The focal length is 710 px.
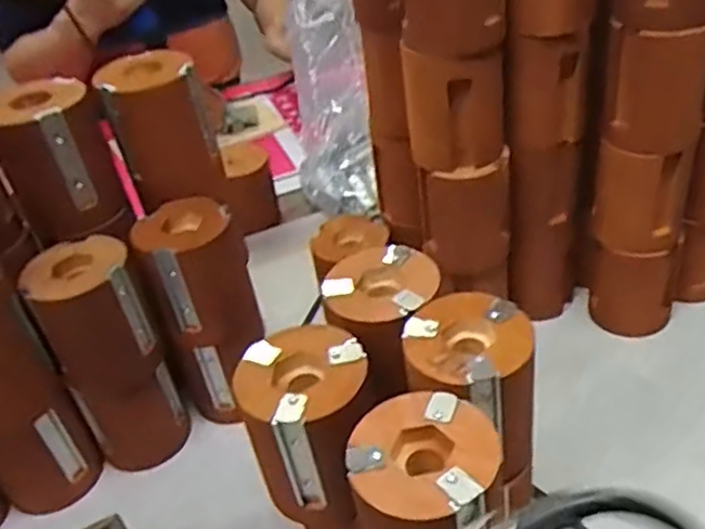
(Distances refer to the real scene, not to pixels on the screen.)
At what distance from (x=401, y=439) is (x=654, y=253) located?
36.9cm

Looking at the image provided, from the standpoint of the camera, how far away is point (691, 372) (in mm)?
640

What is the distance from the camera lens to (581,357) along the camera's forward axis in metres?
0.67

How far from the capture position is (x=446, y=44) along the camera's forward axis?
0.51 m

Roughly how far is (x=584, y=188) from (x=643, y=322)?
0.489 feet

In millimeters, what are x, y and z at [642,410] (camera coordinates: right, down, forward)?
(261, 131, 619)

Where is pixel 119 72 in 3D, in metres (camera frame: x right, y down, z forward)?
(-0.190, -0.158, 0.592)

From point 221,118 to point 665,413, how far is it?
78.9 centimetres

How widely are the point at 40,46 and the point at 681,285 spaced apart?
0.92 meters

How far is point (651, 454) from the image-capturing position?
0.58 m

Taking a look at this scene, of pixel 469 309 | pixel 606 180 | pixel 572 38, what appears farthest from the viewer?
pixel 606 180

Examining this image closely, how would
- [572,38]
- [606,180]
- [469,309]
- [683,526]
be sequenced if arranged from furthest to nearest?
1. [606,180]
2. [572,38]
3. [469,309]
4. [683,526]

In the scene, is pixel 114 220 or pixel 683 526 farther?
pixel 114 220

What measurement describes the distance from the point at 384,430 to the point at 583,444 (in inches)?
11.33

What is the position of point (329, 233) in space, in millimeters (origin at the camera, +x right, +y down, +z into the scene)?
(-23, -31, 716)

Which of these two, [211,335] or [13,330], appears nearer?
[13,330]

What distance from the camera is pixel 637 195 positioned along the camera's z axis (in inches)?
23.28

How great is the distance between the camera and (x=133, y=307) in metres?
0.57

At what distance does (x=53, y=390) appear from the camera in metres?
0.60

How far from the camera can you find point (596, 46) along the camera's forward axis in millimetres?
558

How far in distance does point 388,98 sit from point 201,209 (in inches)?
7.67

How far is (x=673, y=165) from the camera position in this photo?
0.57 meters

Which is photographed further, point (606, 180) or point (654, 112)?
point (606, 180)
